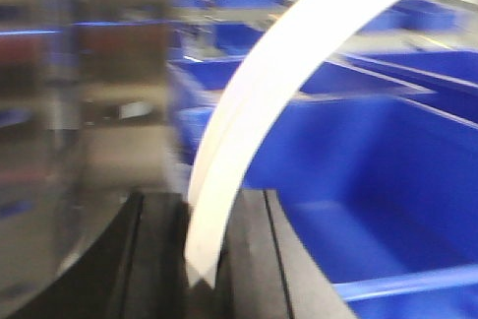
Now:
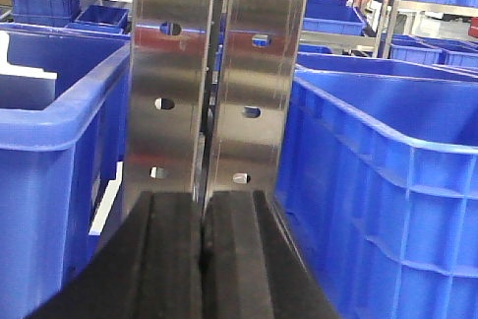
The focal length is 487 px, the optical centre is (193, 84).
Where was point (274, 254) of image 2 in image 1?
on the gripper
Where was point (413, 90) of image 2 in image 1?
[320, 115]
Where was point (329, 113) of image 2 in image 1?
hidden
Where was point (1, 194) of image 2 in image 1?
out of view
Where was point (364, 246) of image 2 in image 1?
out of view
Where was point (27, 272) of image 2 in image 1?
out of view
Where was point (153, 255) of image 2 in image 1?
on the gripper
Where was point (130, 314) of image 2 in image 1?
on the gripper
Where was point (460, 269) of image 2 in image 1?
out of view
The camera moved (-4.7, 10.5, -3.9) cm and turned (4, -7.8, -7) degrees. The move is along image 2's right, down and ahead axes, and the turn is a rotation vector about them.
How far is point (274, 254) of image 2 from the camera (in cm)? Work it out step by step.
In image 1: it moves with the camera, so can't triangulate
Estimated depth ≈ 8.7 cm
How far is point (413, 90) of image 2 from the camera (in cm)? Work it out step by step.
In image 1: (320, 115)
Lens distortion: small
Without the rotation = (320, 115) rotated by (-4, 7.8, 7) degrees = (388, 172)
Parallax in y = 172 − 90 = 82 px
Pixels from centre = 172 − 84 = 88 px
Depth = (focal length × move down − pixels from centre × move ahead) / parallax = (487 × 10.5 − 88 × (-3.9)) / 82 = (5113.5 − (-343.2)) / 82 = 5456.7 / 82 = 66.5 cm
